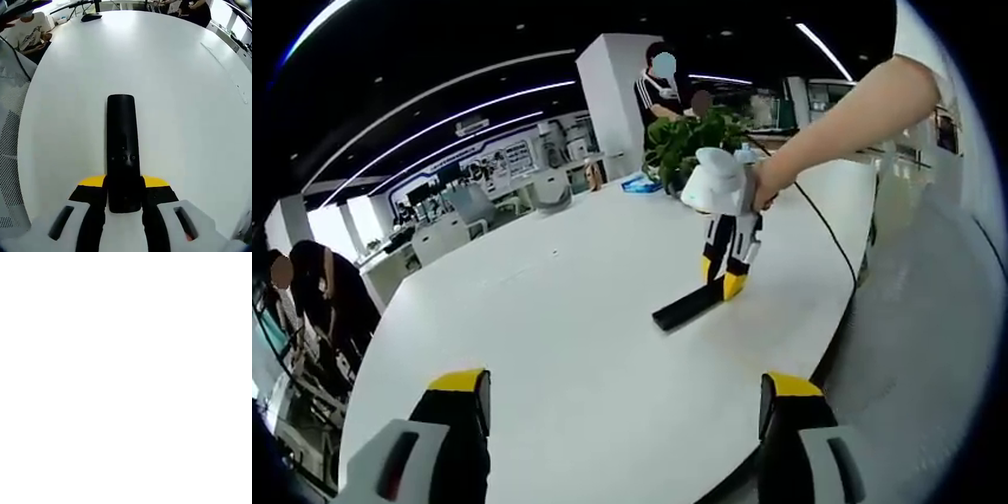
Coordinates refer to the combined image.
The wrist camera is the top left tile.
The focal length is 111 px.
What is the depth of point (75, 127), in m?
0.146
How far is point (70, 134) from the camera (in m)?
0.143
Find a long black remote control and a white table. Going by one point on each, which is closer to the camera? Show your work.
Long black remote control: at (122, 148), depth ≈ 12.3 cm
White table: at (177, 79), depth ≈ 18.1 cm
Comparison: 12.3 < 18.1
Closer to the camera: long black remote control
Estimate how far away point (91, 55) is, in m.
0.203
